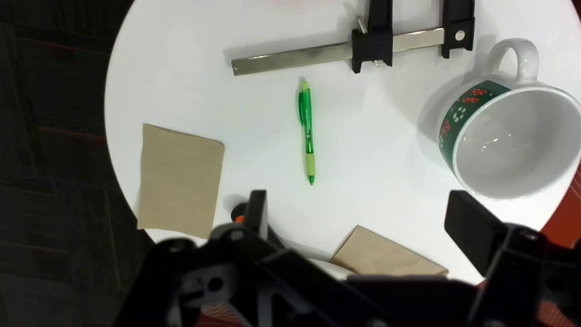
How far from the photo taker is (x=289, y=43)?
1.189 ft

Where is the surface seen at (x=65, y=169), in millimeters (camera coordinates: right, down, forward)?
(-845, 16, 1237)

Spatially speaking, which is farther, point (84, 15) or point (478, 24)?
point (84, 15)

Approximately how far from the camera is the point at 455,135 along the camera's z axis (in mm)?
333

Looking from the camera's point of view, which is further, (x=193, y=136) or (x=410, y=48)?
(x=193, y=136)

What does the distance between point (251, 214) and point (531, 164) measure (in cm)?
36.0

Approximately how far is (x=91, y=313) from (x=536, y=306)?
1.99 metres

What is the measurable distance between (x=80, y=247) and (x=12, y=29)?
0.87 metres

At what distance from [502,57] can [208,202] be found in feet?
1.29

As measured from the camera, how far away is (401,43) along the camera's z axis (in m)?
0.35

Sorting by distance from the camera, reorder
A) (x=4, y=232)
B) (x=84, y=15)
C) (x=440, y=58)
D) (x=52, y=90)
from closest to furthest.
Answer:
1. (x=440, y=58)
2. (x=84, y=15)
3. (x=52, y=90)
4. (x=4, y=232)

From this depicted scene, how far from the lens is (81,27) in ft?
3.27

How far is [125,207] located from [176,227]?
0.95m

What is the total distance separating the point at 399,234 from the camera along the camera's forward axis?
491 millimetres

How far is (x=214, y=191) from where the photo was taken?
46.0cm

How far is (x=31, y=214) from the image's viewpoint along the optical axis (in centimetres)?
134.7

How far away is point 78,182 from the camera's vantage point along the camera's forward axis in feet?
4.14

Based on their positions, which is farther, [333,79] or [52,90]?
[52,90]

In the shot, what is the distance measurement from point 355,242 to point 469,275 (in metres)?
0.20

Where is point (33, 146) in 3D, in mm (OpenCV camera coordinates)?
(-934, -66, 1199)

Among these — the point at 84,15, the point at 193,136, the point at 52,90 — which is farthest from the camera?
the point at 52,90

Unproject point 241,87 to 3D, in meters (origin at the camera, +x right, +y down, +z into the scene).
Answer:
(-0.061, -0.091, 0.391)

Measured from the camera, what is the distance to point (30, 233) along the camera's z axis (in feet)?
4.58
